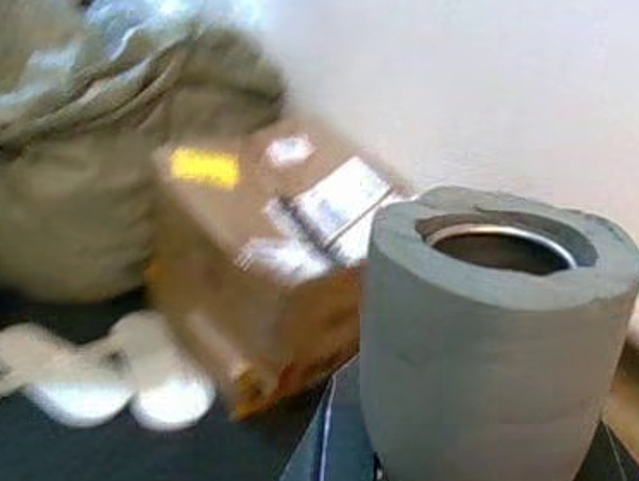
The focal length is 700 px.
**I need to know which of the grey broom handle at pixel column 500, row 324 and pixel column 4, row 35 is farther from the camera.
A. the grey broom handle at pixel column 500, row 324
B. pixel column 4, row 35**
B

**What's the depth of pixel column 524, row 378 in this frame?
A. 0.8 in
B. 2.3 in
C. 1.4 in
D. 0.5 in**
B

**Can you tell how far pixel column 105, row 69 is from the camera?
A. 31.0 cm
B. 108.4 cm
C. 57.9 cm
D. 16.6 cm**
B

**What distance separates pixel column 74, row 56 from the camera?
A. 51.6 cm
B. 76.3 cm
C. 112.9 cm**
C

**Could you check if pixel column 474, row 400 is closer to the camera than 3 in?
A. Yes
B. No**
A

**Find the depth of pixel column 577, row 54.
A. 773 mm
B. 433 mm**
A

